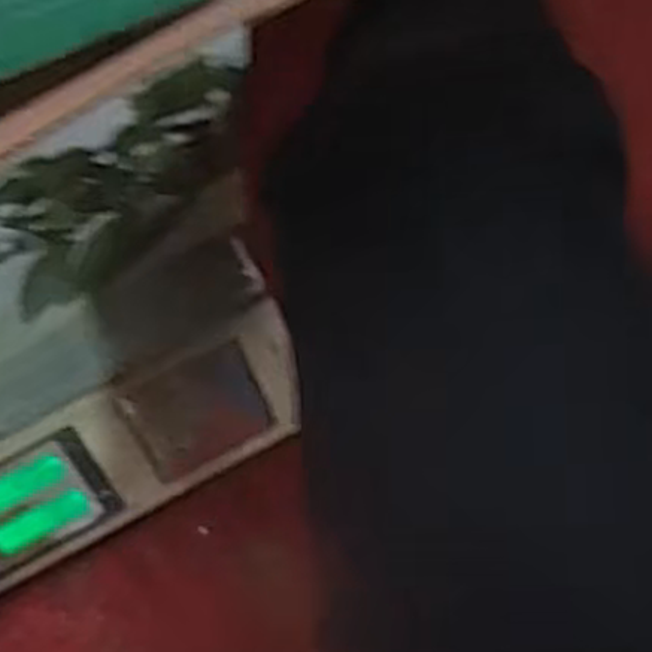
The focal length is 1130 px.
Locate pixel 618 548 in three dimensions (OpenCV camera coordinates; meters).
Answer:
(0.097, 0.074, 0.371)

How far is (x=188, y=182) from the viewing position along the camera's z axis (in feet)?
1.72

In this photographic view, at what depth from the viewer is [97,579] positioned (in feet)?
2.23

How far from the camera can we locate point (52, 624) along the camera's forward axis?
0.67 m

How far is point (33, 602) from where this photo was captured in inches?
26.57

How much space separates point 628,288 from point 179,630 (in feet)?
1.36

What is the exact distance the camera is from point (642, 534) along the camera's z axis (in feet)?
1.21

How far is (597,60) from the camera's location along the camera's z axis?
0.86 m

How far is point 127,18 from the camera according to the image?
35.0cm

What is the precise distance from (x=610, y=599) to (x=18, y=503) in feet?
1.26

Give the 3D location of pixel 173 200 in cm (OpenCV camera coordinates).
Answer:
(-7.1, -5.7, 52.7)

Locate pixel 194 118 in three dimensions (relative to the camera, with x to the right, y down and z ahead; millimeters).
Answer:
(-50, -78, 436)

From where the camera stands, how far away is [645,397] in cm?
37.1

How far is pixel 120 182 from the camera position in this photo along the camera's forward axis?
18.07 inches

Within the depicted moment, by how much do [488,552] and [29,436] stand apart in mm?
321

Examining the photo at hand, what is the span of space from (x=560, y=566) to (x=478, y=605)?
33 millimetres

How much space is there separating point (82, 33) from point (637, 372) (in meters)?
0.20
